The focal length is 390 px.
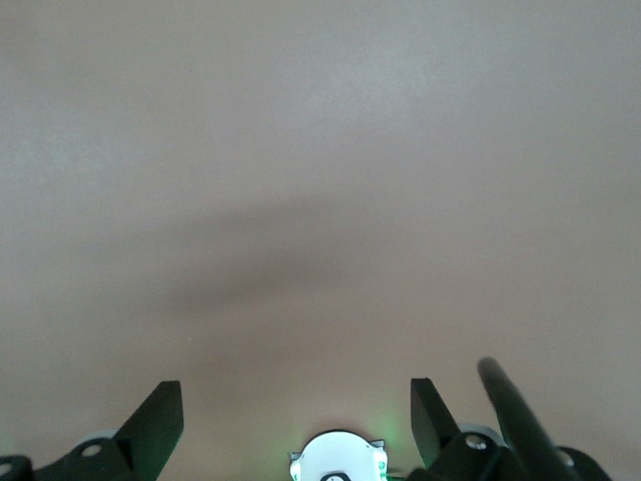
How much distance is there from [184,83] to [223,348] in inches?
17.39

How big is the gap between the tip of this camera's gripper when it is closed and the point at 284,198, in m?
0.47

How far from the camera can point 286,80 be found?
0.57 metres

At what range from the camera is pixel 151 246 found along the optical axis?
64.1 centimetres

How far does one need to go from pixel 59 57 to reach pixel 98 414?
623 mm

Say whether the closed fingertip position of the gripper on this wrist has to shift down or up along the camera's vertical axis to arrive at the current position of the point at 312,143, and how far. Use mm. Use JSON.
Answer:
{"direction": "up", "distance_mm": 210}

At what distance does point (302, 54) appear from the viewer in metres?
0.56

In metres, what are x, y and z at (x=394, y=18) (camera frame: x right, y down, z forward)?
(0.101, -0.318, 0.547)

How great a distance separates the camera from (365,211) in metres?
0.62

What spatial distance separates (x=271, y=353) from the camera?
2.268 feet

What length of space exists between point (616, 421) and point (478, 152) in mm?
581

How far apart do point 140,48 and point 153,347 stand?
0.49 meters

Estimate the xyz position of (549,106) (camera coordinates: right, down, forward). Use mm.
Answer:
(339, -203, 576)

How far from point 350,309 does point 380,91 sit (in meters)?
0.35

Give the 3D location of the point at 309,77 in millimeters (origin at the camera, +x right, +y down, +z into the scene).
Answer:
(-19, -242, 569)

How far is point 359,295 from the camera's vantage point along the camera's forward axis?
0.66m

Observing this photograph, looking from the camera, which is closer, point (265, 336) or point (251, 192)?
point (251, 192)

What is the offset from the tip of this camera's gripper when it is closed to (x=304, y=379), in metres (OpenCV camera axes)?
(-0.022, 0.190, 0.542)

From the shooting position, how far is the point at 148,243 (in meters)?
0.64

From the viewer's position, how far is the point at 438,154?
1.958 ft

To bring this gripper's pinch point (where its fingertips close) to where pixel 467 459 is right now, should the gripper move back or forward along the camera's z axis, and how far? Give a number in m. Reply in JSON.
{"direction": "back", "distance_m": 0.066}

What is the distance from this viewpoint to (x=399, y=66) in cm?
56.4

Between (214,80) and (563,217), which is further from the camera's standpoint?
(563,217)

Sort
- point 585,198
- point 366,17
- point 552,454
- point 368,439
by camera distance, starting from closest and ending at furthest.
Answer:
point 552,454
point 366,17
point 585,198
point 368,439

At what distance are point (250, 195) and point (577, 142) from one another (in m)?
0.51

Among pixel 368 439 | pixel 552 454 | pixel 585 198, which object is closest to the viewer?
pixel 552 454
